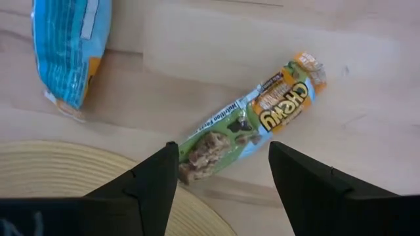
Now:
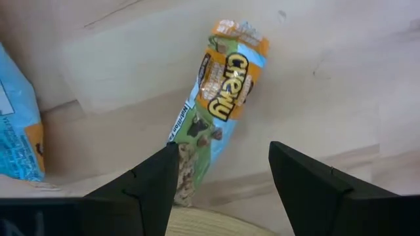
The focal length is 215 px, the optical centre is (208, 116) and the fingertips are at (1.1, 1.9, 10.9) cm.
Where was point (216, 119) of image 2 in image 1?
[262, 127]
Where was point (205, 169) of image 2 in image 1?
[228, 163]
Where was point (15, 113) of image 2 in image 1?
[90, 41]
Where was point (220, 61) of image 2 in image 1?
[288, 84]
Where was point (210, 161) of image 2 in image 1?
[237, 158]
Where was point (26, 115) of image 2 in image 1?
[96, 46]
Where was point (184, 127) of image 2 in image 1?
[226, 120]
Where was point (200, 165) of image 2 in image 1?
[228, 158]
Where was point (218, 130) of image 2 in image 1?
[258, 136]
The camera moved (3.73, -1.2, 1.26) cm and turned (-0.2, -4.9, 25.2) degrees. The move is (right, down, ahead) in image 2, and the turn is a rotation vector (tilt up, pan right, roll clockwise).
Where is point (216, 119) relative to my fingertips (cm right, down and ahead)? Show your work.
In image 1: (262, 127)
Lens distortion: small
With the camera's turn undone = (262, 127) rotated by (0.2, 4.9, -25.2) degrees = (281, 98)
Shift in x = 281 - 216 = 65 px
Pixels from centre = 281 - 208 = 73 px
Depth = (focal length * move right - pixels from centre * move ahead) / shift = (215 * 3.73 - 73 * 1.26) / 65 = (801.95 - 91.98) / 65 = 709.97 / 65 = 10.9 cm
Right of the camera = (x - centre x) * depth / focal length = (216 - 208) * 10.9 / 215 = 0.4 cm
Down from the camera = (y - centre y) * depth / focal length = (119 - 116) * 10.9 / 215 = 0.2 cm
From the fingertips = (right, down, depth) - fingertips = (0.4, 0.2, 10.9) - (1.1, 1.9, 10.9) = (-0.7, -1.7, 0.0) cm
Between the fingers? maybe
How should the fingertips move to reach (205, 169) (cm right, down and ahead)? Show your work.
In image 1: (228, 163)
Lens distortion: small
With the camera's turn undone = (228, 163) rotated by (0.2, 4.9, -25.2) degrees = (264, 146)
Shift in x = 264 - 205 = 59 px
Pixels from centre = 264 - 208 = 56 px
Depth = (focal length * move right - pixels from centre * move ahead) / shift = (215 * 3.73 - 56 * 1.26) / 59 = (801.95 - 70.56) / 59 = 731.39 / 59 = 12.4 cm
Right of the camera = (x - centre x) * depth / focal length = (205 - 208) * 12.4 / 215 = -0.2 cm
Down from the camera = (y - centre y) * depth / focal length = (169 - 116) * 12.4 / 215 = 3.1 cm
From the fingertips = (right, down, depth) - fingertips = (-0.2, 3.1, 12.4) - (1.1, 1.9, 10.9) = (-1.3, 1.2, 1.5) cm
Between the fingers? maybe
